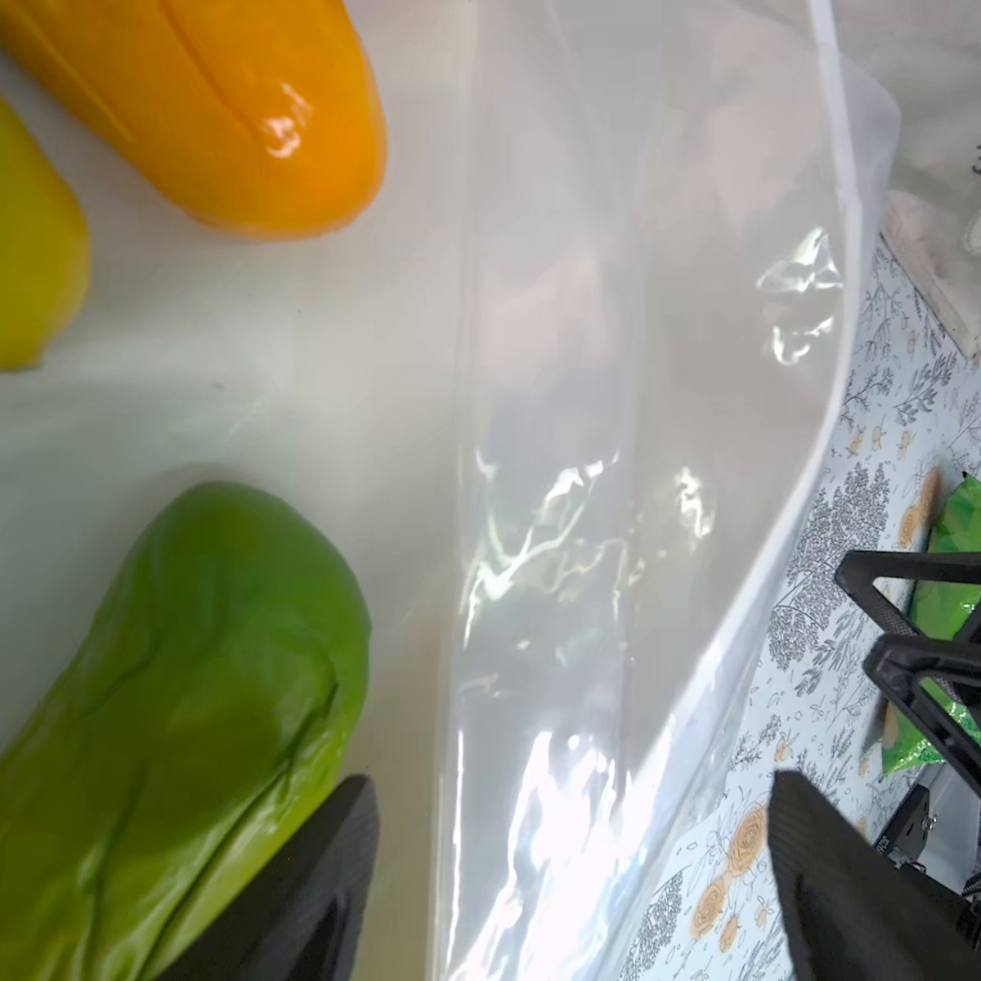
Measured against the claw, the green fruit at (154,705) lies left.
